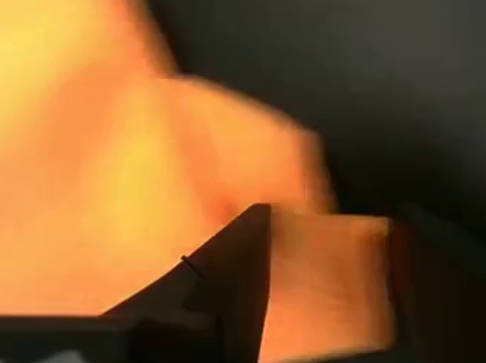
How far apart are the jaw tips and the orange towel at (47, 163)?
8.8 cm
